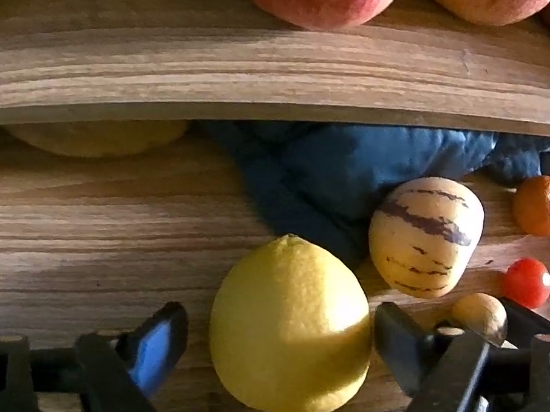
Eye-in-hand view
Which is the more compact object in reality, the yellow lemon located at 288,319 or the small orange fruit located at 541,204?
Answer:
small orange fruit
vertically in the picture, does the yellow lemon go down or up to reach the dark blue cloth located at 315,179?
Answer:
up
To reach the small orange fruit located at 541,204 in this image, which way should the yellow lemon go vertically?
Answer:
up
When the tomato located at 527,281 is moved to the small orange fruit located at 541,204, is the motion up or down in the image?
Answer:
up
